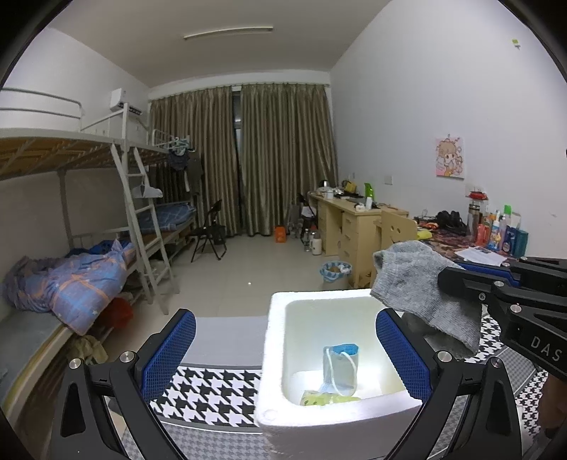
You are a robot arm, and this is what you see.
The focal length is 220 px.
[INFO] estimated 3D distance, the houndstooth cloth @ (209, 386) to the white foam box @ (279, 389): 0.23 metres.
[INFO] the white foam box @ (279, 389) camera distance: 0.14 metres.
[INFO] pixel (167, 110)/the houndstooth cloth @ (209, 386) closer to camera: The houndstooth cloth @ (209, 386).
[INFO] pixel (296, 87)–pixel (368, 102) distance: 1.66 metres.
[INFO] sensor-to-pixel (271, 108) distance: 3.20 metres.
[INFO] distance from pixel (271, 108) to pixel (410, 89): 2.50 metres.
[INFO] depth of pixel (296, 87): 3.11 metres.
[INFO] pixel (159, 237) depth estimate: 1.74 metres.
